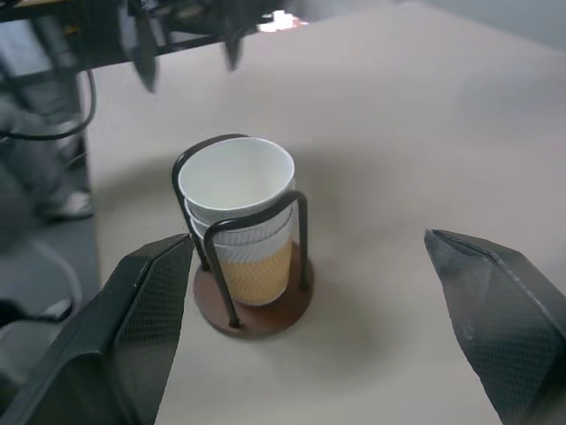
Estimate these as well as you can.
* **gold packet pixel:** can't see any gold packet
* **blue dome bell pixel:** not in view
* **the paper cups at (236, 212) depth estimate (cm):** 19.4
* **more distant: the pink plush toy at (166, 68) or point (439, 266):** no pink plush toy visible
